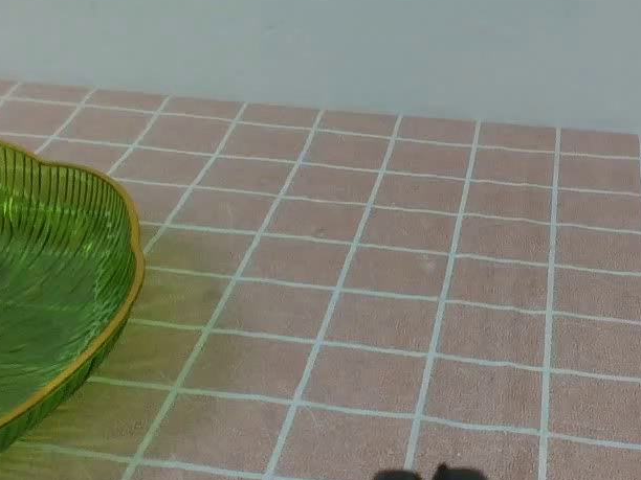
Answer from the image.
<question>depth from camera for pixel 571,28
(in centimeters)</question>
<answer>about 53.0 cm</answer>
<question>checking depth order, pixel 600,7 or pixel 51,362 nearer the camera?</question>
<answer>pixel 51,362</answer>
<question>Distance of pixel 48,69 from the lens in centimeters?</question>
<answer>about 62.0 cm</answer>
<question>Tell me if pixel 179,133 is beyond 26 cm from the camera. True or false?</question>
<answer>true</answer>
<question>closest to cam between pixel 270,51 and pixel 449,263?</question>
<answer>pixel 449,263</answer>
